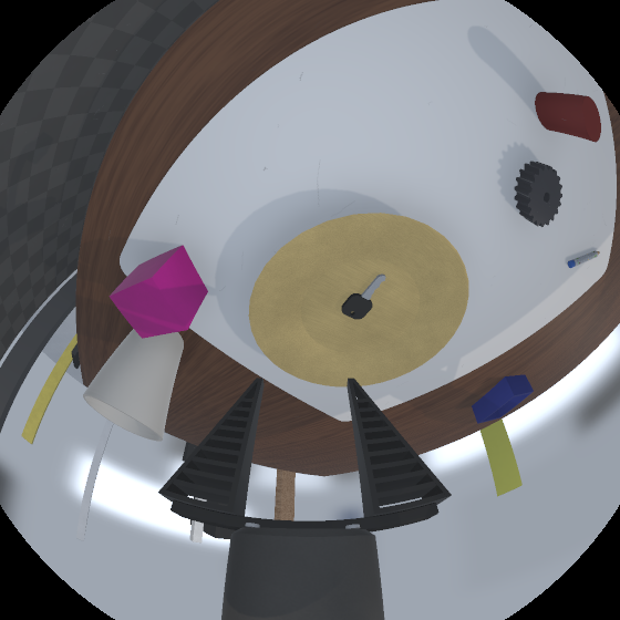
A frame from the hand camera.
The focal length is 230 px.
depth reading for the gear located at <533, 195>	3.7 in
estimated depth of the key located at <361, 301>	6.8 in
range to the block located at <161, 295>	4.8 in
